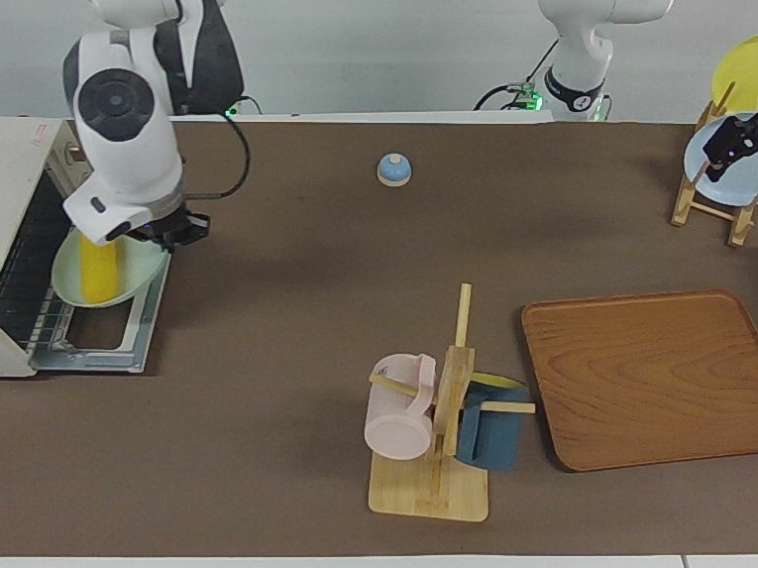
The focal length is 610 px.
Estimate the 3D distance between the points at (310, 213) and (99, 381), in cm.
43.8
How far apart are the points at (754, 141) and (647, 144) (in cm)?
49.2
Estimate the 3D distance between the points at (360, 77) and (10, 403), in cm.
137.4
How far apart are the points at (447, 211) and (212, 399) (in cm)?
51.5
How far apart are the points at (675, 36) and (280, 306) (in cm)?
154.4
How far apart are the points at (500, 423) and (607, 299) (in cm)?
40.7
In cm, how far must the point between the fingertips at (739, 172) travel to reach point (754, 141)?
8.5
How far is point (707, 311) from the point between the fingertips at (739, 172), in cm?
28.4
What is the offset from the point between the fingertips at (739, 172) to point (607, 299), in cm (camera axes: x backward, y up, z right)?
-18.7, -18.7, -10.5
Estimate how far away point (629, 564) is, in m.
0.780
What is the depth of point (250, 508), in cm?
81.6
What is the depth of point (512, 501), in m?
0.828
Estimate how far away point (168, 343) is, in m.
0.953
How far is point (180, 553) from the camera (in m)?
0.781
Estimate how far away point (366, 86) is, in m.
1.958
